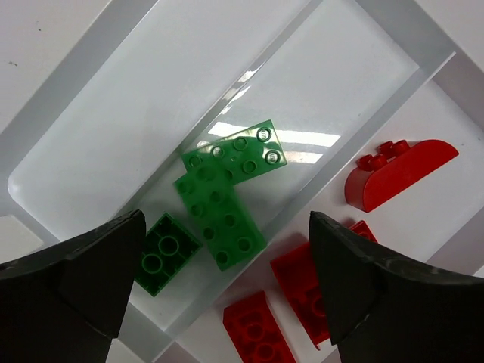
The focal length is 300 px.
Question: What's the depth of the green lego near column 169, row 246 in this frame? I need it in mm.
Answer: Around 193 mm

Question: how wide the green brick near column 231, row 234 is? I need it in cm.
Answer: Around 2.9 cm

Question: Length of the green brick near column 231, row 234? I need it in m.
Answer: Around 0.065 m

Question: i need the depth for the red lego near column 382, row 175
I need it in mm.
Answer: Around 174 mm

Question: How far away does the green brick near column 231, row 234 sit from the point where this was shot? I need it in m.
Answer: Around 0.183 m

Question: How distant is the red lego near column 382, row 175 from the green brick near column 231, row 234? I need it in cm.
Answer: Around 9.6 cm

